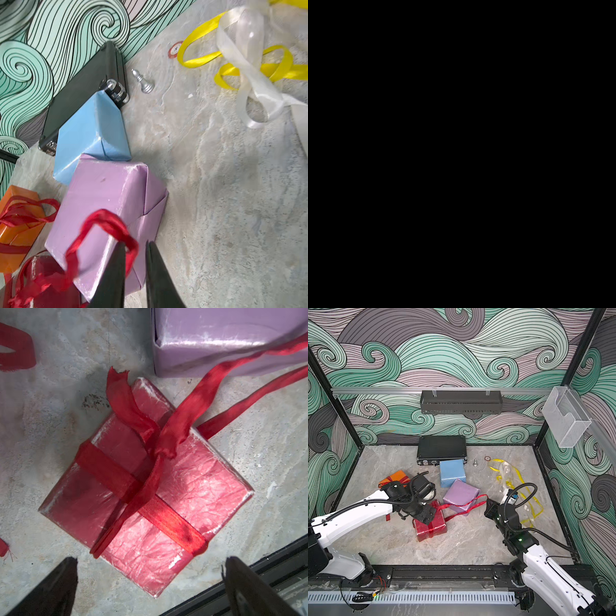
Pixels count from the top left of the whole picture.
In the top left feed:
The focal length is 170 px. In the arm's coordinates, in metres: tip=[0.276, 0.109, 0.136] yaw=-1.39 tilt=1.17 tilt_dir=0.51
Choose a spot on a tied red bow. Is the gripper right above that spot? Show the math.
Tied red bow: at (13, 216)
Where the gripper would land: (210, 264)
Offset right in the image ≈ -0.366 m
Offset up in the image ≈ 0.089 m
Image right, in the arm's axes = (cos(yaw), sin(yaw)) = (cos(-1.39), sin(-1.39)) = (0.180, -0.984)
Image up, in the arm's axes = (-sin(yaw), cos(yaw)) = (0.984, 0.180)
Move = offset right * image right + offset up * image up = -0.366 * (0.180, -0.984) + 0.089 * (0.984, 0.180) = (0.022, 0.376) m
Goal = tip + move = (0.276, 0.109) + (0.022, 0.376) = (0.298, 0.485) m
Length of the move = sqrt(0.022^2 + 0.376^2) = 0.377 m
Lined up (within 0.02 m)? 0.377 >= 0.02, so no
